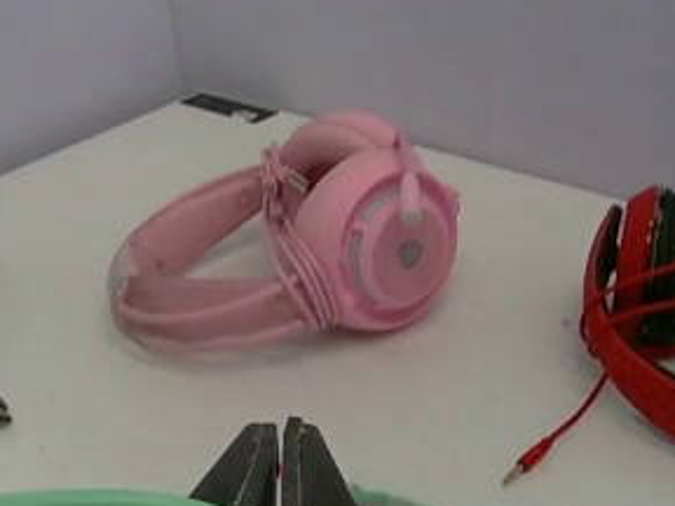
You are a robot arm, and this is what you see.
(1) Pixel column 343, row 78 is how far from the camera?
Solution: About 83.4 cm.
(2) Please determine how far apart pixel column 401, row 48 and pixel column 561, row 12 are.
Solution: About 14.8 cm.
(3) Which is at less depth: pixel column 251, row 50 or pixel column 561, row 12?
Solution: Pixel column 561, row 12.
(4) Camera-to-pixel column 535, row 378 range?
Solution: About 50.9 cm.
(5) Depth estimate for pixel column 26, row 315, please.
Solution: About 59.8 cm.
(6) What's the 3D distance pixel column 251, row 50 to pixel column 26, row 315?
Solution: About 39.6 cm.
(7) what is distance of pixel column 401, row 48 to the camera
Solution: About 77.8 cm.
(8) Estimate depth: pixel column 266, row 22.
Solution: About 86.7 cm.
